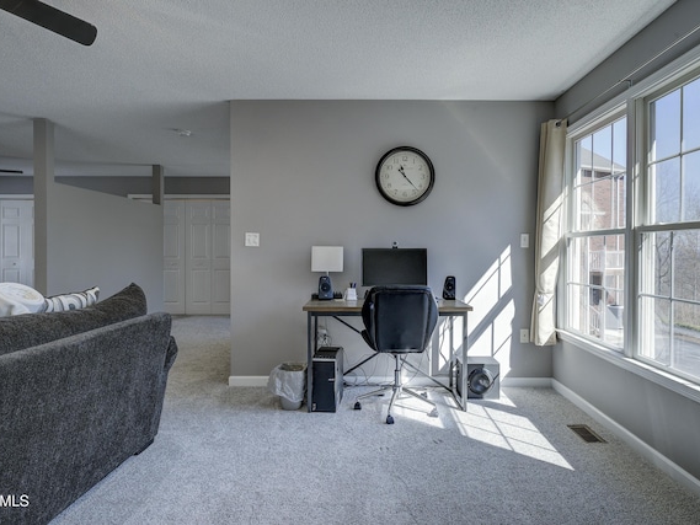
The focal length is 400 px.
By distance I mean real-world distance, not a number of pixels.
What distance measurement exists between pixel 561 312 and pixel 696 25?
205cm

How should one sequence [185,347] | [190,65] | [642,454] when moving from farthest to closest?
1. [185,347]
2. [190,65]
3. [642,454]

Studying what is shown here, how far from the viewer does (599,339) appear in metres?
2.81

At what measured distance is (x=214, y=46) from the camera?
255 centimetres

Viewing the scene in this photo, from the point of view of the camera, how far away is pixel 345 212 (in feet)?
11.4

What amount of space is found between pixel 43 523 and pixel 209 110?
3226mm

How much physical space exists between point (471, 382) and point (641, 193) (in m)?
1.72

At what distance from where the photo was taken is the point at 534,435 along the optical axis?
2.48 metres

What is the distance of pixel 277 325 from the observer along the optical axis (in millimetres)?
3488

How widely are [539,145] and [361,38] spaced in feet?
6.03

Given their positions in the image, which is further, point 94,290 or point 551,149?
point 551,149

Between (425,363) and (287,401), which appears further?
(425,363)

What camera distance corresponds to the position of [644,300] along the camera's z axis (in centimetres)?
237

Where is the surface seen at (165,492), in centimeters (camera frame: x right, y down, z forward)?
(-87, 108, 191)

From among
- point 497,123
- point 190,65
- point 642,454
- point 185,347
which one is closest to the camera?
point 642,454

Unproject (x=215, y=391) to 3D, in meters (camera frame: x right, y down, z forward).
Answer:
(-1.10, 1.06, 3.34)

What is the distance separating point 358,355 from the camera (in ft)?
11.4

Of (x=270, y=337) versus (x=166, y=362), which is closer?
(x=166, y=362)

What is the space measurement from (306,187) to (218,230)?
4041 millimetres

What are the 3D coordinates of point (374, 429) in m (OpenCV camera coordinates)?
(0.16, 1.08, 2.59)

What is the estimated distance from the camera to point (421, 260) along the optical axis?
327cm

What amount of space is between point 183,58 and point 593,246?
3.17 meters

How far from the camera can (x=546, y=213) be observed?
3168mm
